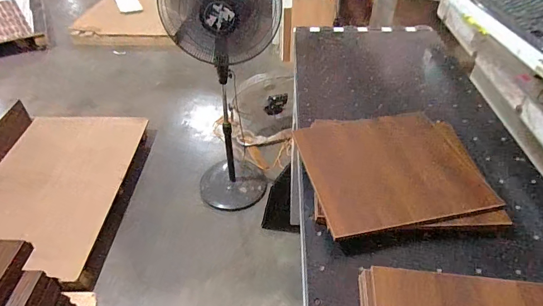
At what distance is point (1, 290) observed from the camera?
1.04m

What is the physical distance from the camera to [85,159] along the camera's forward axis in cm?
204.6

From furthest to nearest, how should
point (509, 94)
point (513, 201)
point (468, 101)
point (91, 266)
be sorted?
point (91, 266), point (468, 101), point (509, 94), point (513, 201)

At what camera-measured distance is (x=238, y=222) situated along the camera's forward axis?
1778 millimetres

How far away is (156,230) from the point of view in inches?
70.99

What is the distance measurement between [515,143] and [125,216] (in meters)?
1.70

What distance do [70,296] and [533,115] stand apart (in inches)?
62.10

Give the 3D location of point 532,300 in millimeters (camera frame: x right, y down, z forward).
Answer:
(433, 243, 579)

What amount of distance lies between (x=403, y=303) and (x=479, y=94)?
0.77 meters

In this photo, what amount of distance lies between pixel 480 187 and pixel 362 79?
58.7cm

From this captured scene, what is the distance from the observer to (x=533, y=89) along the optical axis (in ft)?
2.77

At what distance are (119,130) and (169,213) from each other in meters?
0.66

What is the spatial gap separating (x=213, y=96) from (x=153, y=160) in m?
0.73

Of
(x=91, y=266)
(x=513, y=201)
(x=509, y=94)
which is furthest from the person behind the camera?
(x=91, y=266)

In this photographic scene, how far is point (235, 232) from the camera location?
174.1 centimetres

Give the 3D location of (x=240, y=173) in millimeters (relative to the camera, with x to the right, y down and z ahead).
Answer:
(-172, 114, 1913)

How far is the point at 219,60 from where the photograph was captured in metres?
1.47

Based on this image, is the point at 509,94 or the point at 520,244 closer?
the point at 520,244

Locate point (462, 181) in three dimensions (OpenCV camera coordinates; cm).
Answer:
(41.6, 6.2, 76.0)

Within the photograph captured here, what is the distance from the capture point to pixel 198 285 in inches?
61.29

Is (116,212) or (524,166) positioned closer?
(524,166)

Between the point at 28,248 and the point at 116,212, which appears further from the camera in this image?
the point at 116,212

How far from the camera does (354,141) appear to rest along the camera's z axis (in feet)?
2.92
